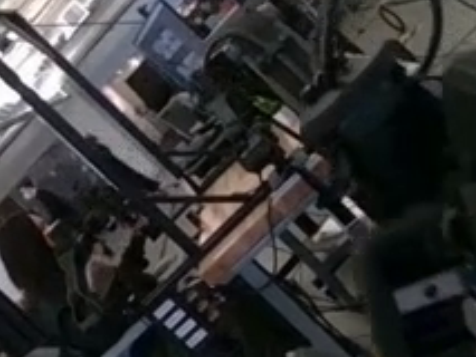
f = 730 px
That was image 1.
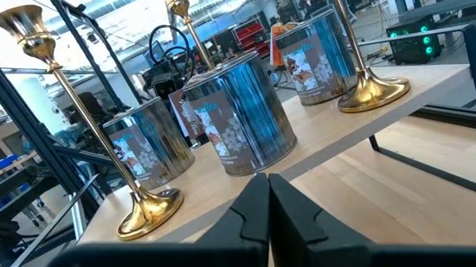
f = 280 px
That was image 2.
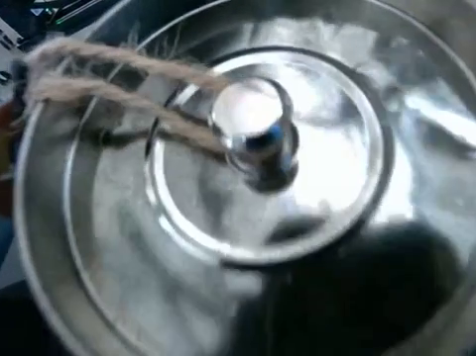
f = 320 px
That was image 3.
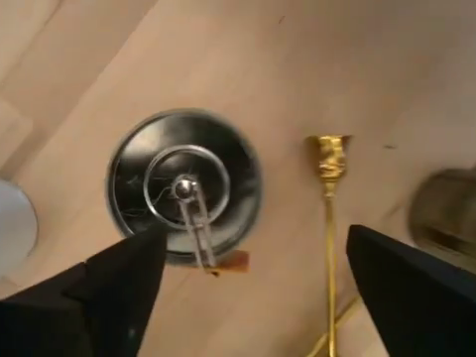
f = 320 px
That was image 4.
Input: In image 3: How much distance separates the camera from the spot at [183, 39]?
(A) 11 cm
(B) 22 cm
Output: (A)
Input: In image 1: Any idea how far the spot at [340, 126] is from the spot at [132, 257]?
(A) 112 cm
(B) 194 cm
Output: (B)
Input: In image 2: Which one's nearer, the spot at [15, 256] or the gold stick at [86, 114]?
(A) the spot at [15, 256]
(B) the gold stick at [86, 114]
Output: (B)
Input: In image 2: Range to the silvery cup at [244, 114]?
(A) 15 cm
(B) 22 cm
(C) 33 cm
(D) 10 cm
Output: (B)
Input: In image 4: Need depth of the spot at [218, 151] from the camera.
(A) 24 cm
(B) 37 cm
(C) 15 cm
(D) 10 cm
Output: (C)
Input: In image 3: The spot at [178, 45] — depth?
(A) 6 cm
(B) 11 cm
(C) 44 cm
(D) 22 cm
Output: (B)
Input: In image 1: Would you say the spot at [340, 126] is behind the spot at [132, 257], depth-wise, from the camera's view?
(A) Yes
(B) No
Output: (B)
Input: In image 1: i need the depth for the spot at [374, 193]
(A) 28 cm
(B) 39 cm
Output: (B)
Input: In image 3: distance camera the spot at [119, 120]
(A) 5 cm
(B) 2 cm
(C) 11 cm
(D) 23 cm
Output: (C)
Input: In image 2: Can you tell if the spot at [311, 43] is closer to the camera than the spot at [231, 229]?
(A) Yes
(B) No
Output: (B)
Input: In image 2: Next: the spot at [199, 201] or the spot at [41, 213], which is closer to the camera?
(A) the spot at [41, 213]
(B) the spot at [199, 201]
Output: (B)
